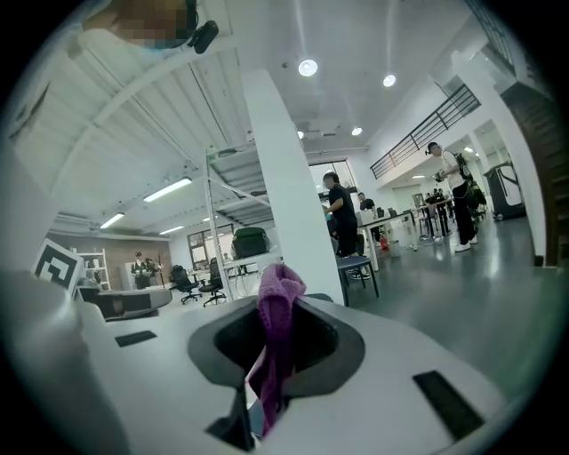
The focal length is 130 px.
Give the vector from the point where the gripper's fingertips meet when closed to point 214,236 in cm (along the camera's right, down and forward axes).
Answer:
(-44.8, -0.7, 75.7)

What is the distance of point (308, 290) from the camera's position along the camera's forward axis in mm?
652

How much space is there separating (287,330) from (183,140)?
2.587 metres

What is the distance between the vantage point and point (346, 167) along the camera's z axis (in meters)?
5.741

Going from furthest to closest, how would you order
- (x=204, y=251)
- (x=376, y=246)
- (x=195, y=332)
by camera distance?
(x=204, y=251) → (x=376, y=246) → (x=195, y=332)

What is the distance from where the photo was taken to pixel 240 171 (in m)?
1.237

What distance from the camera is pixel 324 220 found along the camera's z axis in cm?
65.3

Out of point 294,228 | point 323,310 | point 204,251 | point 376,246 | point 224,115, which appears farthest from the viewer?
point 204,251

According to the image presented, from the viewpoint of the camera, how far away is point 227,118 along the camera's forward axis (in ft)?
4.926

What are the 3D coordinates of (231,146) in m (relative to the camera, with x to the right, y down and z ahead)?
(-0.405, -0.681, 0.953)

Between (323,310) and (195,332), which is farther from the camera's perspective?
(323,310)

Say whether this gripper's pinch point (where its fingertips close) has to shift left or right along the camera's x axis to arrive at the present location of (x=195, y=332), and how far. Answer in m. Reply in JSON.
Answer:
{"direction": "left", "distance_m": 0.035}

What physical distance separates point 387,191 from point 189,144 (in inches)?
285.54

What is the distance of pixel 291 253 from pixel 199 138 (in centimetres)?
227.0

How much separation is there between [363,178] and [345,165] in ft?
3.387

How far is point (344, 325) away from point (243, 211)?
119.7 cm

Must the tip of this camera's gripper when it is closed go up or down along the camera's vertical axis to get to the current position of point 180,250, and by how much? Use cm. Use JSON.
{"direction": "down", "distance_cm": 64.0}

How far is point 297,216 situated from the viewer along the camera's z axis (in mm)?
678

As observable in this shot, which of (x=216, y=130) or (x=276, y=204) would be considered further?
(x=216, y=130)

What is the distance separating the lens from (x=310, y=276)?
2.143 ft

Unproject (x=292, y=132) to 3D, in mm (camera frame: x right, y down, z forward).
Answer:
(68, -581, 700)

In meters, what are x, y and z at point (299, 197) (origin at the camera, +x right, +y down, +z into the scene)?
(0.091, -0.167, 0.679)

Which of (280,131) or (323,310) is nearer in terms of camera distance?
(323,310)

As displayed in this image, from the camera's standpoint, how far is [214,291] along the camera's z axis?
2.650m

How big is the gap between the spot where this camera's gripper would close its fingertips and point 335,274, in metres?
0.616

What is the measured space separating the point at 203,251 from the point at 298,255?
13.556 feet

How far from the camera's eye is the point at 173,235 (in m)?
4.073
